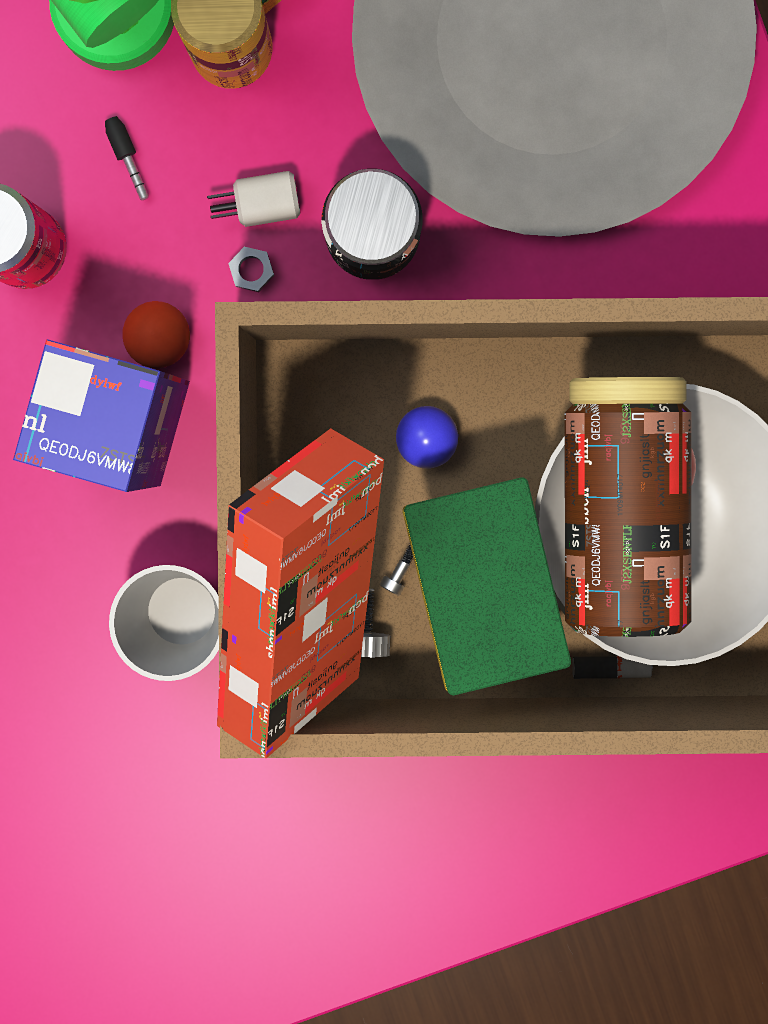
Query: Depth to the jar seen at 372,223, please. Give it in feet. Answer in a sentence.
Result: The depth of the jar seen at 372,223 is 4.2 feet.
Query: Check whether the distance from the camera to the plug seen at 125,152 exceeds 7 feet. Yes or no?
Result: No
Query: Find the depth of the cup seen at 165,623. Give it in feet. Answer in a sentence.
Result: Judging by eye, the cup seen at 165,623 is 4.6 feet from the camera.
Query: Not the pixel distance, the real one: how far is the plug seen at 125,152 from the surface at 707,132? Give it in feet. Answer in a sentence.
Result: distance from the plug seen at 125,152 to the surface at 707,132 is roughly 1.2 feet
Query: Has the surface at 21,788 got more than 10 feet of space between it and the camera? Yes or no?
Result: No
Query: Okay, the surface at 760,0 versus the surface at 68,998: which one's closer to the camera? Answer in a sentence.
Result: Comparing the surface at 760,0 and the surface at 68,998, the smaller distance from the camera belongs to the surface at 68,998.
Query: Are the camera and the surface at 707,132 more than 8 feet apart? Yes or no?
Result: No
